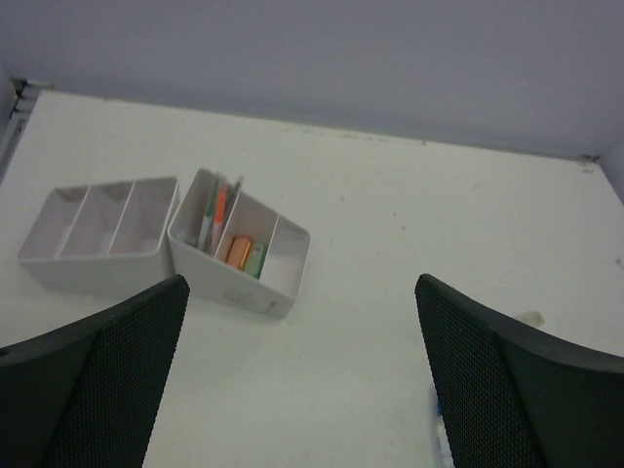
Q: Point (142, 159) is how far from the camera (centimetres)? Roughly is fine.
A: ~56 cm.
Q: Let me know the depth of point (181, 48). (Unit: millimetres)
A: ~571 mm.
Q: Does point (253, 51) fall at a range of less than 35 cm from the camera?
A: Nope.
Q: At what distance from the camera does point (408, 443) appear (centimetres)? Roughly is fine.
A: ~44 cm.
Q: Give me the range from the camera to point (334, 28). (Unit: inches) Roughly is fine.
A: ~22 in.
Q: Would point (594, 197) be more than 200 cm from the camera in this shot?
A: Nope.
